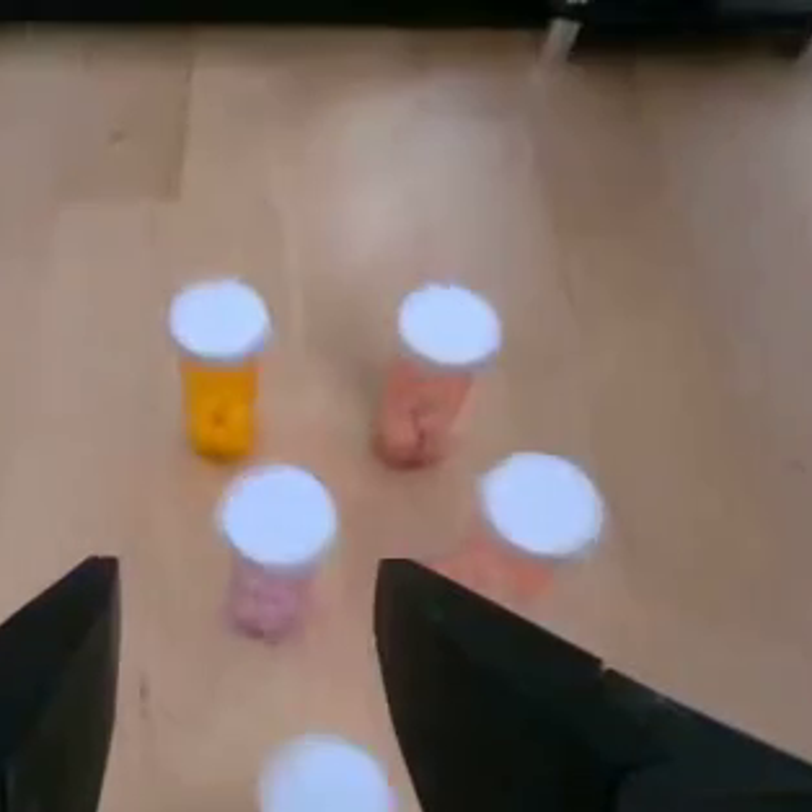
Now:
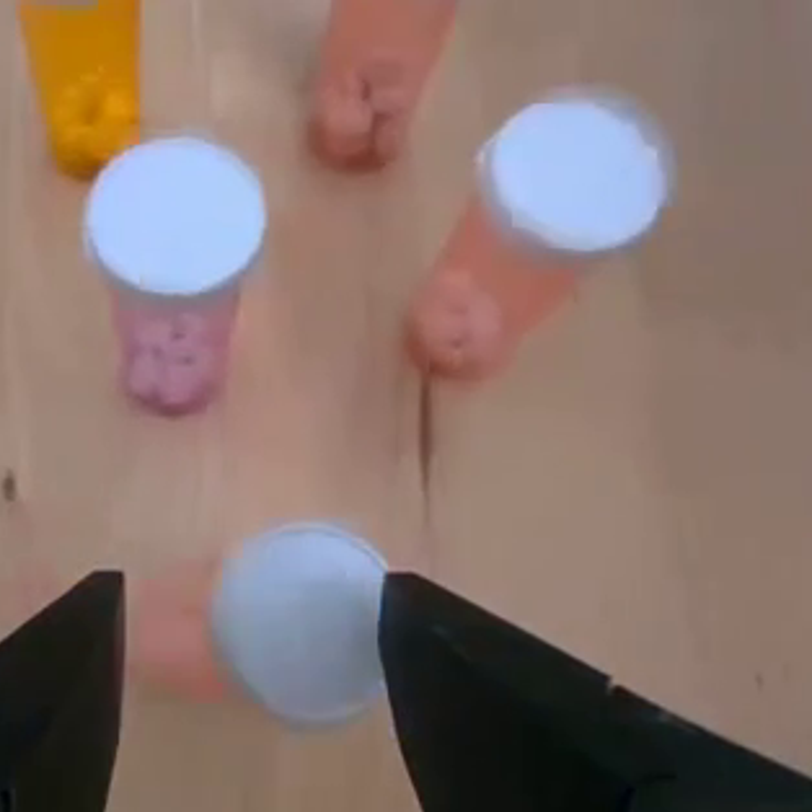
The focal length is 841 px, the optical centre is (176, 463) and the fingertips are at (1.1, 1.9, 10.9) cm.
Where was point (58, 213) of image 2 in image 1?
[194, 480]
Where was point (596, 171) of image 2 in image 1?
[556, 506]
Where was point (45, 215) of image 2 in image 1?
[184, 480]
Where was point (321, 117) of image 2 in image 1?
[383, 433]
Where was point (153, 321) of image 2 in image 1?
[254, 571]
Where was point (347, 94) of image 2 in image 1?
[402, 419]
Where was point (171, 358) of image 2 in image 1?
[265, 598]
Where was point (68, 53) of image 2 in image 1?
[210, 391]
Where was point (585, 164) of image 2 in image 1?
[549, 500]
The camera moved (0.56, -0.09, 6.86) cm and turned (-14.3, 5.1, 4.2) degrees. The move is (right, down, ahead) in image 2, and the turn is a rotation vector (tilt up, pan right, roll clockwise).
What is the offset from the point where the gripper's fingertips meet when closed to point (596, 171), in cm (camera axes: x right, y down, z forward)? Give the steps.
In image 1: (556, 506)
Lens distortion: small
With the camera's turn undone = (556, 506) rotated by (14.3, -5.1, -4.2) degrees = (471, 271)
Parallax in x = 471 - 596 = -125 px
Pixels from centre = 471 - 176 = 295 px
Depth = (focal length * move right - pixels from centre * move ahead) / parallax = (841 * 0.56 - 295 * 6.86) / (-125) = (470.96 - 2023.7) / (-125) = -1552.74 / (-125) = 12.4 cm
Right of the camera = (x - centre x) * depth / focal length = (596 - 176) * 12.4 / 841 = 6.2 cm
Down from the camera = (y - centre y) * depth / focal length = (171 - 463) * 12.4 / 841 = -4.3 cm
Offset = (right, down, depth) - fingertips = (6.2, -4.3, 12.4) - (1.1, 1.9, 10.9) = (5.1, -6.2, 1.5) cm
Between the fingers? no
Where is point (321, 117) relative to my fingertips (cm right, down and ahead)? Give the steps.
In image 1: (383, 433)
Lens distortion: small
With the camera's turn undone = (383, 433) rotated by (14.3, -5.1, -4.2) degrees = (301, 206)
Parallax in y = 206 - 117 = 89 px
Pixels from centre = 206 - 463 = -257 px
Depth = (focal length * move down - pixels from centre * move ahead) / parallax = (841 * (-0.09) - (-257) * 6.86) / 89 = (-75.69 - (-1763.02)) / 89 = 1687.33 / 89 = 19.0 cm
Right of the camera = (x - centre x) * depth / focal length = (321 - 176) * 19.0 / 841 = 3.3 cm
Down from the camera = (y - centre y) * depth / focal length = (117 - 463) * 19.0 / 841 = -7.8 cm
Offset = (right, down, depth) - fingertips = (3.3, -7.8, 19.0) - (1.1, 1.9, 10.9) = (2.2, -9.7, 8.1) cm
Between the fingers? no
